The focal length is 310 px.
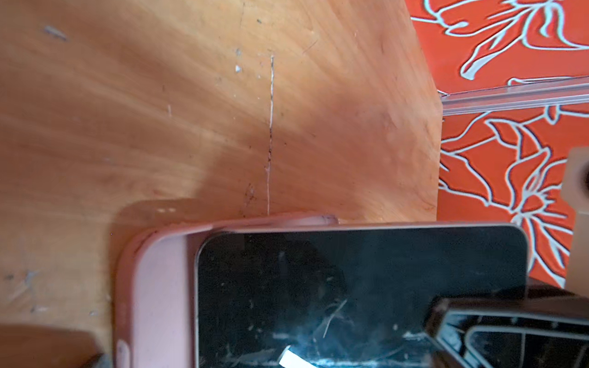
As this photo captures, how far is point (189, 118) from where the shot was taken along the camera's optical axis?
11.8 centimetres

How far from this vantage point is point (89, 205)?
87mm

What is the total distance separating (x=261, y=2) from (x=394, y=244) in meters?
0.125

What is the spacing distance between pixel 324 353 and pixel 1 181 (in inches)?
4.82

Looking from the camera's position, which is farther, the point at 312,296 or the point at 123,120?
the point at 312,296

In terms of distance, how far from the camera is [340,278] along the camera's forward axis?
129mm

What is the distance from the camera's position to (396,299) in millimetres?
136

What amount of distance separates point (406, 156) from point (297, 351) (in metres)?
0.340

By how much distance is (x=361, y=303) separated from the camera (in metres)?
0.132

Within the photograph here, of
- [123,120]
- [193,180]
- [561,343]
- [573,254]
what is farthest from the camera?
[573,254]

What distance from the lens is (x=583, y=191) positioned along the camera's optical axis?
17.0 cm

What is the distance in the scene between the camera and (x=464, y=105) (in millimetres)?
705

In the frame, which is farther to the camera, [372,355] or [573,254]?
[573,254]

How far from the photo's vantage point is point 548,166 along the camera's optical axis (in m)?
0.636

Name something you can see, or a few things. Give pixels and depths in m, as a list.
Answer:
- black phone (343, 308): 0.130 m
- case (160, 308): 0.106 m

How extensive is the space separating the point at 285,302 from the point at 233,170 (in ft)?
0.191

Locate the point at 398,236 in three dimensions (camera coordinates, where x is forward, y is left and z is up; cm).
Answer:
(13.6, -4.3, -2.1)

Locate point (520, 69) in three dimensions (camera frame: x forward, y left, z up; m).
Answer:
(0.597, -0.397, 0.189)
